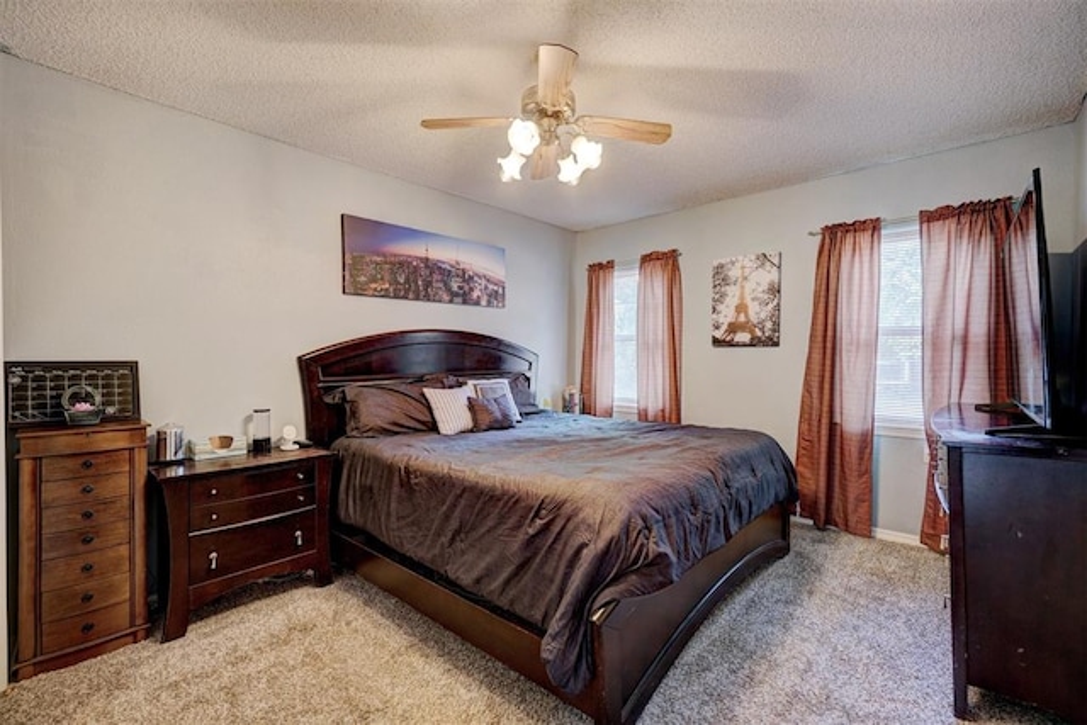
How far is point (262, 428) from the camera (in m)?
2.828
